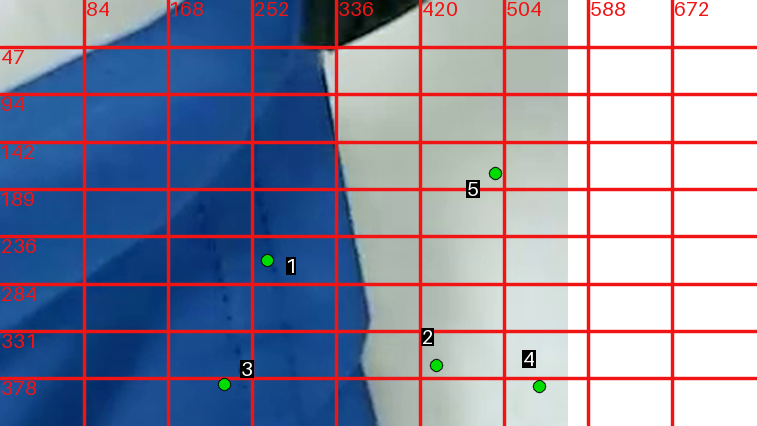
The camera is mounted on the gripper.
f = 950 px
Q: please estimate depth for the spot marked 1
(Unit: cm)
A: 16.7 centimetres.
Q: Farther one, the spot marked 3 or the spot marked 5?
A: The spot marked 5.
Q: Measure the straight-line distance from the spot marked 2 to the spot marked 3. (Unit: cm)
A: 4.2 centimetres.
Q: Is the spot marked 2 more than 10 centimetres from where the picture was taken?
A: Yes.
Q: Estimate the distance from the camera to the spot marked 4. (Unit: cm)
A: 18.5 centimetres.
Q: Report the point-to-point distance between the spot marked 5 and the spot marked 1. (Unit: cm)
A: 5.7 centimetres.
